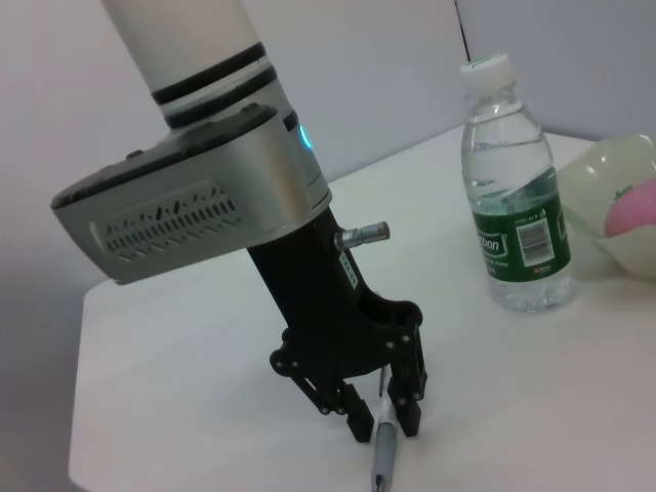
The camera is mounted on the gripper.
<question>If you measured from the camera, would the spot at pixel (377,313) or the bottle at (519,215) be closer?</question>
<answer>spot at pixel (377,313)</answer>
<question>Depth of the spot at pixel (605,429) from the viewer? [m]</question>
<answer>0.334</answer>
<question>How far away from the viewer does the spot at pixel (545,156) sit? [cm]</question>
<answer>40.1</answer>
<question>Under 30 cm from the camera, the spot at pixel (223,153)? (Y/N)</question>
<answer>Y.</answer>
